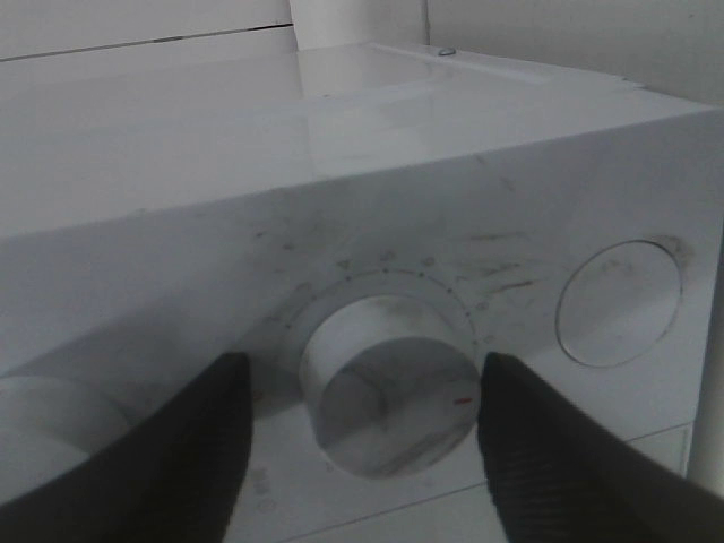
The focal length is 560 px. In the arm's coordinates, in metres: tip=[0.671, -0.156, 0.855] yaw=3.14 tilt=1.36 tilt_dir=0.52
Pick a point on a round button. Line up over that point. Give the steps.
Round button: at (619, 302)
Spot straight below the gripper: (362, 396)
Gap right in the image ≈ -0.011 m (measured parallel to the ground, though from here the point appears right of the landing spot)
Gap up in the image ≈ -0.004 m
Image right, in the arm's axes = (cos(yaw), sin(yaw)) = (cos(3.14), sin(3.14)) = (-1.000, 0.002)
Image up, in the arm's axes = (-sin(yaw), cos(yaw)) = (-0.002, -1.000)
Move = gap right × image right + gap up × image up = -0.011 × (-1.000, 0.002) + (-0.004) × (-0.002, -1.000) = (0.011, 0.004) m
Target = tip + move = (0.671, -0.156) + (0.011, 0.004) = (0.682, -0.152) m
Length of the move = √(0.011² + 0.004²) = 0.012 m
Lined up before moving (within 0.02 m)? 0.012 < 0.02, so yes
